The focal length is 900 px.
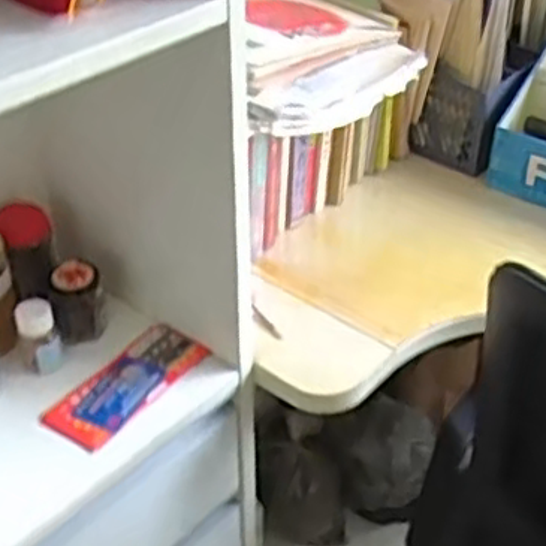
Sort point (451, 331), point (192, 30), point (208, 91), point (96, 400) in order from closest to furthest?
1. point (192, 30)
2. point (208, 91)
3. point (96, 400)
4. point (451, 331)

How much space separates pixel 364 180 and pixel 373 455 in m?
0.53

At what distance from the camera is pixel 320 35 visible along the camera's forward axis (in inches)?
37.71

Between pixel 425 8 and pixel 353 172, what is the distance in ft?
0.72

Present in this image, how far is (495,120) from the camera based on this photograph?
1.16m

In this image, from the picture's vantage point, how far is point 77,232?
3.306 feet

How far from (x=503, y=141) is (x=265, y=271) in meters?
0.35

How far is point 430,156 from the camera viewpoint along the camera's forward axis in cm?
123.0

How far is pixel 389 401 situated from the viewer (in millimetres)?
1444

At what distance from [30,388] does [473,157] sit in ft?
2.06

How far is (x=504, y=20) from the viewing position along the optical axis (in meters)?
1.11

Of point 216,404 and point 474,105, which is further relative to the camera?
point 474,105

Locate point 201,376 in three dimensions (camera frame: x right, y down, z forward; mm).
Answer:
(-69, 101, 891)

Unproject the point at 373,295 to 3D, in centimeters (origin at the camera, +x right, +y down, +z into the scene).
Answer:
(12.0, 2.6, 106.3)

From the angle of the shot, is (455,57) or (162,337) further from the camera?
(455,57)

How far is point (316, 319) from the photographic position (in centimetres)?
96.7

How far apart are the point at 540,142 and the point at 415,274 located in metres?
0.23

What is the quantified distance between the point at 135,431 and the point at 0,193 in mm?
310

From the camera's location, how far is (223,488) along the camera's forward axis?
3.256 feet

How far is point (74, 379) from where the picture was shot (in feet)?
3.01

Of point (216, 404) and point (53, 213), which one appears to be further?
point (53, 213)

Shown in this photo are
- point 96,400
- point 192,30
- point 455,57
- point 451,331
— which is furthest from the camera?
point 455,57

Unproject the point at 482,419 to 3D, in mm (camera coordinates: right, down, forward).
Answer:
(205, 143, 867)
